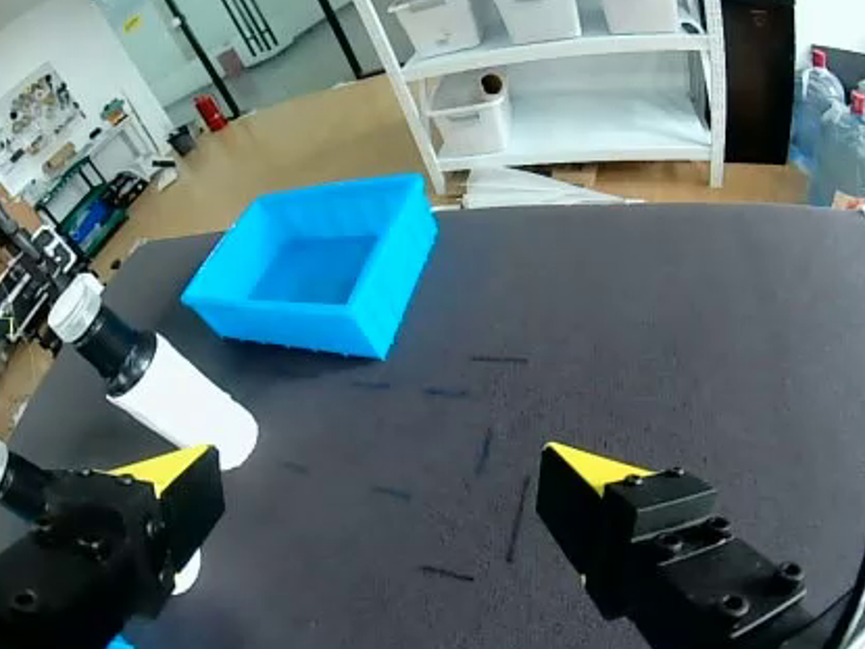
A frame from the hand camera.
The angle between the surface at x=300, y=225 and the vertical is 8 degrees.
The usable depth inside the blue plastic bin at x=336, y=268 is 68 millimeters.
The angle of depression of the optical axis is 47 degrees.
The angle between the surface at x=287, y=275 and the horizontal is 4 degrees.
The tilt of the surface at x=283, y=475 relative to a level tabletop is 0 degrees.
